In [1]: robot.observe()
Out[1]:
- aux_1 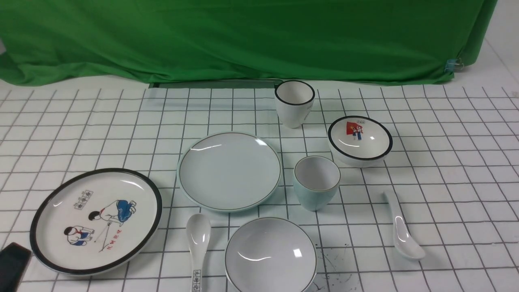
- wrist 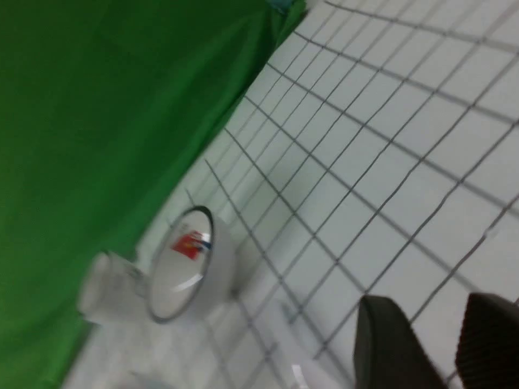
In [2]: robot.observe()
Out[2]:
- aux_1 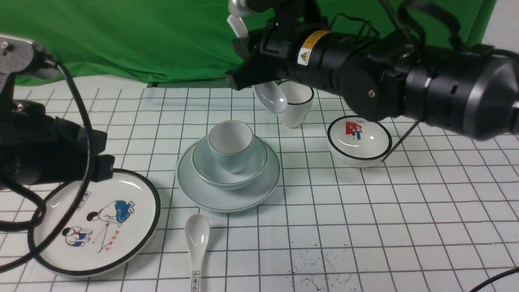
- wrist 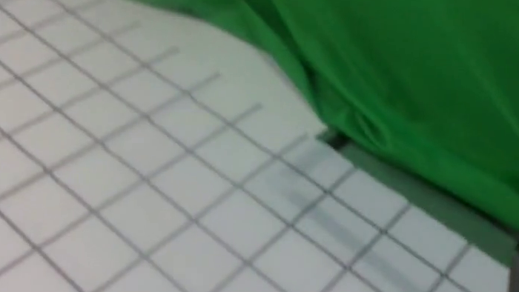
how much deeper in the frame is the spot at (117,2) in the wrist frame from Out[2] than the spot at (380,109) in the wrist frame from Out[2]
Approximately 4.3 in

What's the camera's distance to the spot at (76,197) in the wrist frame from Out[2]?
Approximately 18.0 in

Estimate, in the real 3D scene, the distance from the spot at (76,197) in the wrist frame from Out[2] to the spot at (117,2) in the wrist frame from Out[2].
Approximately 9.0 in

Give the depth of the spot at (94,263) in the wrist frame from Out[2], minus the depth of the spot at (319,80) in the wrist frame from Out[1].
-4.3 in

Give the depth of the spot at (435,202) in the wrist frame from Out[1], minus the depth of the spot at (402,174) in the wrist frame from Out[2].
-6.6 in

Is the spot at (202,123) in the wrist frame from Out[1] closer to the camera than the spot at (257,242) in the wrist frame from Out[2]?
No

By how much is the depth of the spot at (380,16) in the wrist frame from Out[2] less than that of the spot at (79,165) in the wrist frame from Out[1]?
6.5 in

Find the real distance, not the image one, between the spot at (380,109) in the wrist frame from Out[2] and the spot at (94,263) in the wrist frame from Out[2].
Approximately 9.1 in

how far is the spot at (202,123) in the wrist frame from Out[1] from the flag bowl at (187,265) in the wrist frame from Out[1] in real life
Approximately 9.5 in

